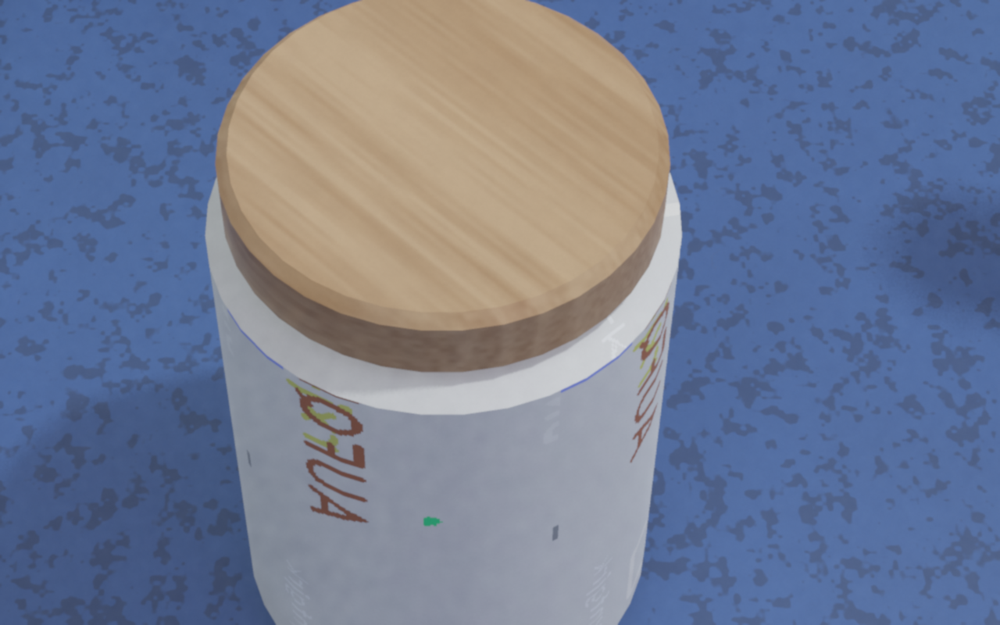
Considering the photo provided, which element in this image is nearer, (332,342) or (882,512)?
(332,342)

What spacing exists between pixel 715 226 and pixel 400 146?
168 mm

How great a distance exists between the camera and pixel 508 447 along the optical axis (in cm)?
37.2

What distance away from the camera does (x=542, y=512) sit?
1.287ft

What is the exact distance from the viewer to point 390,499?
38.4cm

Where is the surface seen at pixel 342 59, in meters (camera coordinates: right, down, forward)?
(-0.026, -0.042, 0.381)

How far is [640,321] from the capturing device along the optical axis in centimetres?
37.3

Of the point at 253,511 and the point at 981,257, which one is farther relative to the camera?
the point at 981,257

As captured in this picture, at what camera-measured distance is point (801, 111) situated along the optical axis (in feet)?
1.79

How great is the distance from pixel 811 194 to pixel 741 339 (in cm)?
4.7

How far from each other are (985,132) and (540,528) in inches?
7.86

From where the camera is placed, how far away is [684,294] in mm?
512

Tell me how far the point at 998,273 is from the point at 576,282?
192 mm

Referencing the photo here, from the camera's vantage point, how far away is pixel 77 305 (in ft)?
1.67

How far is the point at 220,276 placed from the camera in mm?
377

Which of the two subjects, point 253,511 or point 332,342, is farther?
point 253,511

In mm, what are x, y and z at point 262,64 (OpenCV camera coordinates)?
(-40, -42, 381)
